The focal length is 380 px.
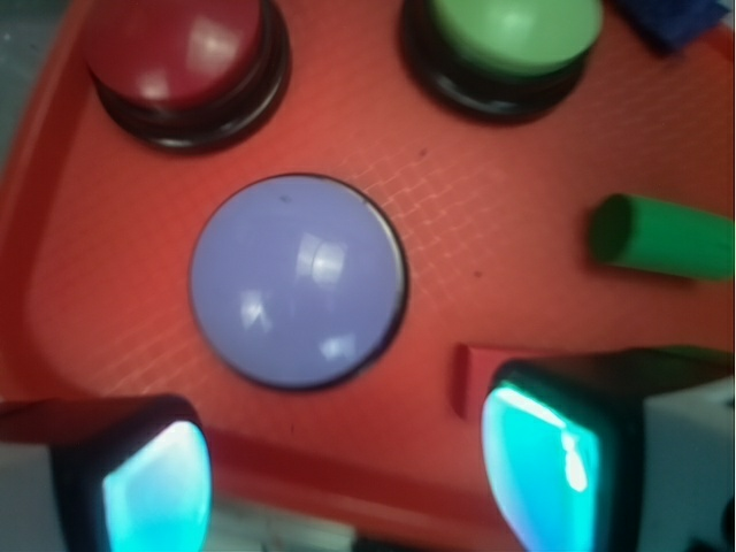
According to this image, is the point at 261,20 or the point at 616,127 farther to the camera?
the point at 616,127

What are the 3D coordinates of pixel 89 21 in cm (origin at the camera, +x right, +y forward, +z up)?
(-10.1, 13.3, 10.1)

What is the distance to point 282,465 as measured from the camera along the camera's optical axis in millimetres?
146

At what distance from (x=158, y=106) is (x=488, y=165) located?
13.5 cm

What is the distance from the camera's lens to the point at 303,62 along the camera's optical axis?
164 millimetres

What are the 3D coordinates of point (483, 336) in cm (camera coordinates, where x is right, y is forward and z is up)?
(5.6, 15.7, -2.3)

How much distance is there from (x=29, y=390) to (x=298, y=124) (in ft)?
0.514

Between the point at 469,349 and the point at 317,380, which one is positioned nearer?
the point at 317,380

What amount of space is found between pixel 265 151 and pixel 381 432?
0.127 meters

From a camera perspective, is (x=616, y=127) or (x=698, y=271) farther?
(x=616, y=127)

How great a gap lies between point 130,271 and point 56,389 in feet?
0.190

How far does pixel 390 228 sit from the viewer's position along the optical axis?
0.437ft

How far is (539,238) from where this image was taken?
6.35 inches

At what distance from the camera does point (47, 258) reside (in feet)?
0.507

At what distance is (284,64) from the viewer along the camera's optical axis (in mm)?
157

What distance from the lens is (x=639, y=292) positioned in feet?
0.529

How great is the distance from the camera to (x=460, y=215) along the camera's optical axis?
0.528ft

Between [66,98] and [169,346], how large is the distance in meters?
0.116

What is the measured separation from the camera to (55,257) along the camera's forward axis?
0.155 metres

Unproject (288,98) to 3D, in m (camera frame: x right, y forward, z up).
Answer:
(-0.027, 0.163, 0.080)

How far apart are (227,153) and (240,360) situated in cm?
9.0
